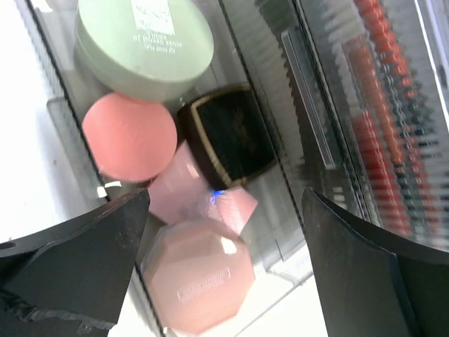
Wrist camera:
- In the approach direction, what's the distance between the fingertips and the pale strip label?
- 0.083 m
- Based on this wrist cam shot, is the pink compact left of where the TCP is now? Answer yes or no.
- yes
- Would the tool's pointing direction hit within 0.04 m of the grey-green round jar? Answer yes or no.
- no
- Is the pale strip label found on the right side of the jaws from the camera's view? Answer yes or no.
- no
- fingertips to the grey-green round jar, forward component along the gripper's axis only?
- 0.067 m
